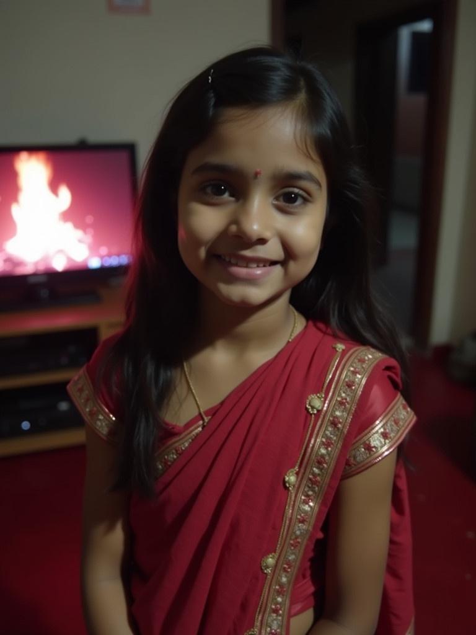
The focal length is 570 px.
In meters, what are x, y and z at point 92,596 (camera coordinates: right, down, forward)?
(-0.21, 0.41, 0.85)

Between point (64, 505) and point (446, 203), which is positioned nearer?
point (64, 505)

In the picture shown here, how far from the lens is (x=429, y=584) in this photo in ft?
5.24

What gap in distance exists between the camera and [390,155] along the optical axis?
15.0 feet

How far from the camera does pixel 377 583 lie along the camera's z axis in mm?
781

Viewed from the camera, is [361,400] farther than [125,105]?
No

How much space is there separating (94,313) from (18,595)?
3.26 ft

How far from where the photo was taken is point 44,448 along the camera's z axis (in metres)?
2.22

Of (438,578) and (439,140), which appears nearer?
(438,578)

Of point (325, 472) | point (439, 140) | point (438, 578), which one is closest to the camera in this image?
point (325, 472)

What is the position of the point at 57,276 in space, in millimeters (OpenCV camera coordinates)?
(-723, -163, 2293)

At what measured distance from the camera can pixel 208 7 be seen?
7.65 ft

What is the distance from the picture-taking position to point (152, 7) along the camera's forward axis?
2.26 meters

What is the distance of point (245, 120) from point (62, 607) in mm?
1406

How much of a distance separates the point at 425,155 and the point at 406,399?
2.36m

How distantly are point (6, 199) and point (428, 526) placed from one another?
1864 mm

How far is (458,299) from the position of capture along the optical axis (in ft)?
10.0

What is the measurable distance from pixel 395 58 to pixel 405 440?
13.6 ft

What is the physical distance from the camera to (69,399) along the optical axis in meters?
2.29

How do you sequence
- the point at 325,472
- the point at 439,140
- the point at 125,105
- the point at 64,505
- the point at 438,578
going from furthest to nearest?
1. the point at 439,140
2. the point at 125,105
3. the point at 64,505
4. the point at 438,578
5. the point at 325,472

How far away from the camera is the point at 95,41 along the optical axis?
2.23 m

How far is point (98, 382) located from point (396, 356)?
0.45 m

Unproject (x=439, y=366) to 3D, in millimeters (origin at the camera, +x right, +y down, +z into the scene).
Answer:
(1061, 260, 3020)
